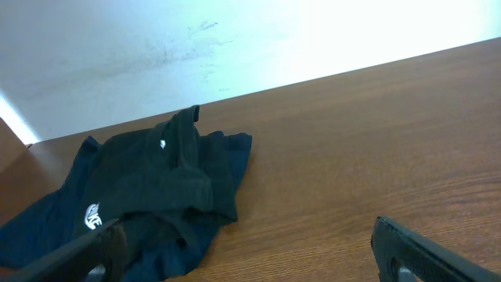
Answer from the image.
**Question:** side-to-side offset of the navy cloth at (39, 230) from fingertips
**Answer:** Left 26.4cm

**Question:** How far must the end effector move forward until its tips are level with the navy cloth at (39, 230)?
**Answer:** 16.1cm

